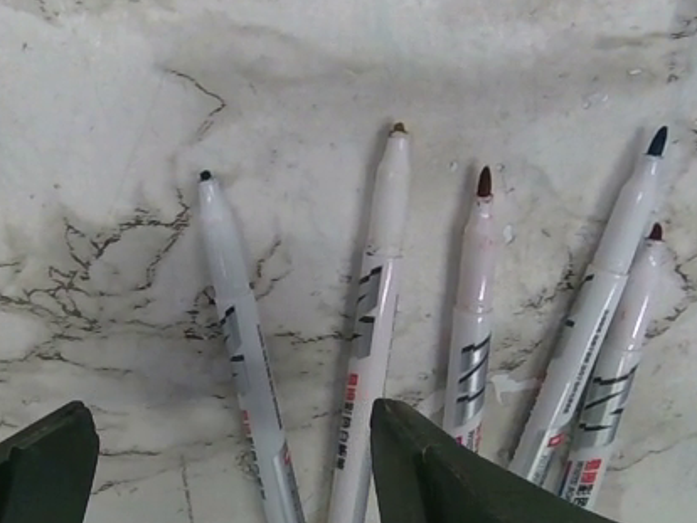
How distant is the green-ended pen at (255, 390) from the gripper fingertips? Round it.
2 centimetres.
